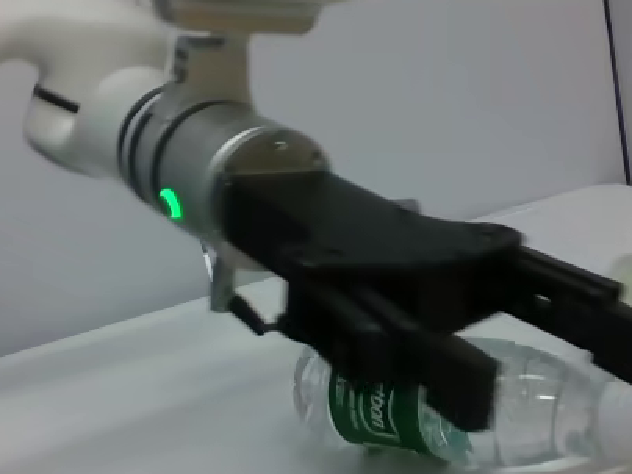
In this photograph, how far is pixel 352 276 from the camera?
11.02 inches

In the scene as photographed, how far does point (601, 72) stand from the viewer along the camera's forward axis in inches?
35.00

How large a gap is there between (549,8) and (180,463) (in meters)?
0.553

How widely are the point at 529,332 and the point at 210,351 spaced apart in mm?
234

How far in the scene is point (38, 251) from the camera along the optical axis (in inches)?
32.12

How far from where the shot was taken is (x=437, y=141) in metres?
0.873

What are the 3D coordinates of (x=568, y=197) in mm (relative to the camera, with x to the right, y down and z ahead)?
(234, -36, 887)

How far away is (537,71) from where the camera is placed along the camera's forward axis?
0.877m

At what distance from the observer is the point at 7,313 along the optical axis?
820mm

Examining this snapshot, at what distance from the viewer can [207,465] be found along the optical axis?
1.692ft

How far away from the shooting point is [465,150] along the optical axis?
2.889 ft

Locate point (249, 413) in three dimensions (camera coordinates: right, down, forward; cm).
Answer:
(-4.0, 10.7, 56.9)

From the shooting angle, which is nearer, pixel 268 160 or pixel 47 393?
pixel 268 160

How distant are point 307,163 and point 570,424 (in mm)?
166

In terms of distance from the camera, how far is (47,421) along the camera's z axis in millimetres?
629

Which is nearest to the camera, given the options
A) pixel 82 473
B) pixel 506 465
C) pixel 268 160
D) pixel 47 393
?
pixel 268 160

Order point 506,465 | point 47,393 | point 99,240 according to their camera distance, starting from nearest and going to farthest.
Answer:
point 506,465, point 47,393, point 99,240

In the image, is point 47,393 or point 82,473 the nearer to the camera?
point 82,473

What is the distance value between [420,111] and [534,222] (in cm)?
14.3

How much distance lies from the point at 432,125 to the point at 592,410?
0.497m

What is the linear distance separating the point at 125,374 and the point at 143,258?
17.3 centimetres

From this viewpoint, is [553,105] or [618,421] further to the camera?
[553,105]

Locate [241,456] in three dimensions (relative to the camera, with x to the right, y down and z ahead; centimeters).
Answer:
(-4.1, 12.1, 51.7)
